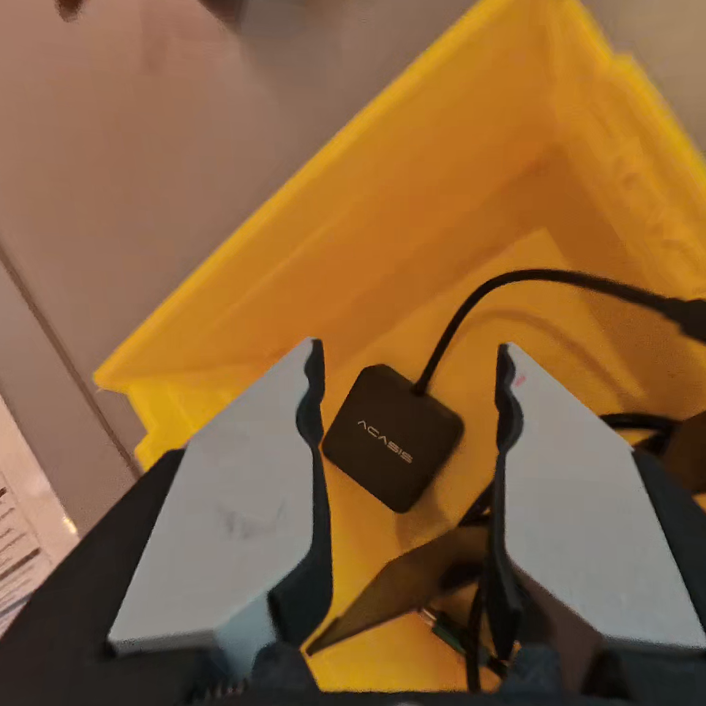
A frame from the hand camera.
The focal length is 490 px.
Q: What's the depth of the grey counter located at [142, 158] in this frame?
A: 332 mm
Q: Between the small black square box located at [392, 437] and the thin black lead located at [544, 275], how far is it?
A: 110 mm
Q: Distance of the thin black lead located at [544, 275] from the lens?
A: 192 mm
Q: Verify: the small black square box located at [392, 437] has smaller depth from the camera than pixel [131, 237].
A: yes
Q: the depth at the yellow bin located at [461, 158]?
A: 188 mm
